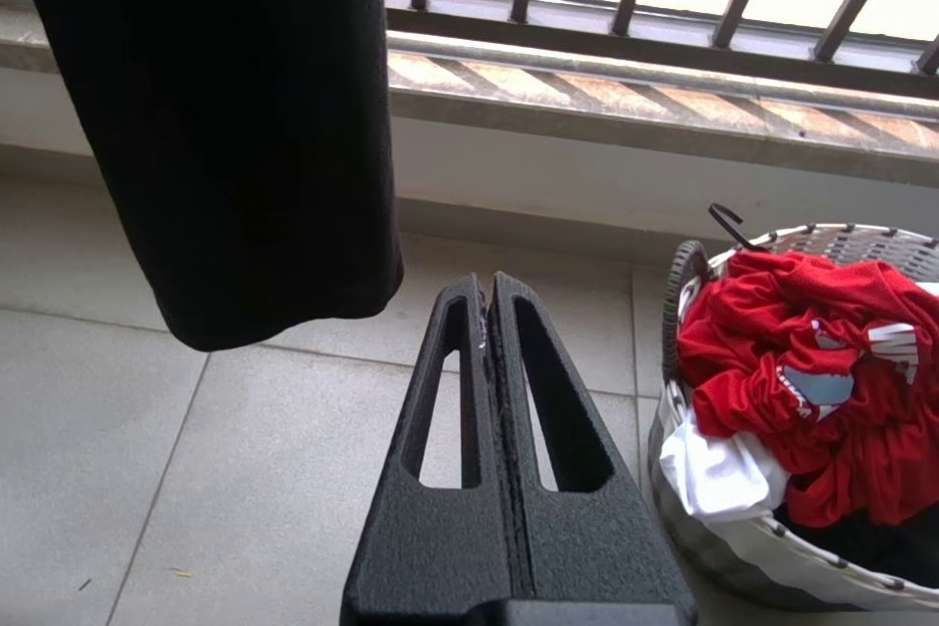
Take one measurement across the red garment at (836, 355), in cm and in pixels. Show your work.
Actual size ≈ 20.9 cm
Opposite edges: (801, 253), (895, 523)
Size in the image = √((895 − 801)² + (523 − 253)²) = 286 px
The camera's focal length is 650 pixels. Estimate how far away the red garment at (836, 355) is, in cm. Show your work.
Distance from the camera = focal length × actual size / size in the image = 650 × 20.9 / 286 = 47.5 cm
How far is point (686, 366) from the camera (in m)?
0.54
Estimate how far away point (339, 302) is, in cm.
33.8
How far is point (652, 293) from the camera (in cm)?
100.4
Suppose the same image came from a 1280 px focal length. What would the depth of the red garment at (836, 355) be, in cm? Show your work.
Distance from the camera = focal length × actual size / size in the image = 1280 × 20.9 / 286 = 93.5 cm
